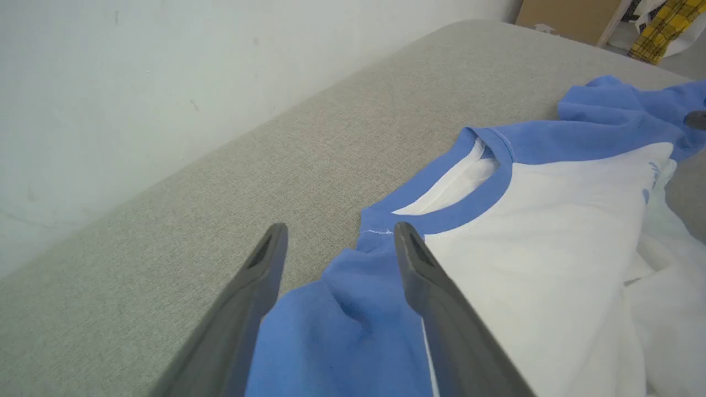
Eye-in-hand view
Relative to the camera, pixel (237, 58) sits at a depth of 39.7 centimetres.
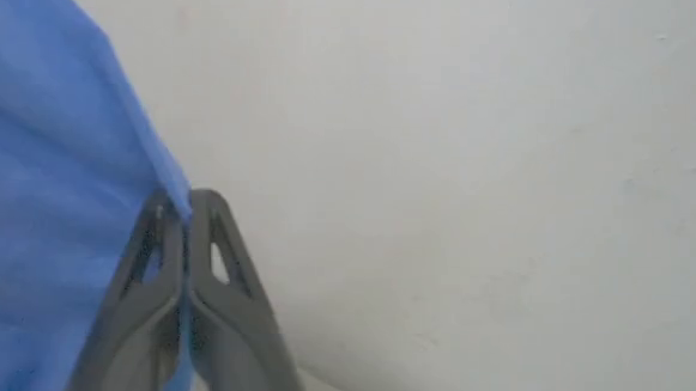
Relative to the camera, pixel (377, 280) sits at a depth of 53.2 centimetres.
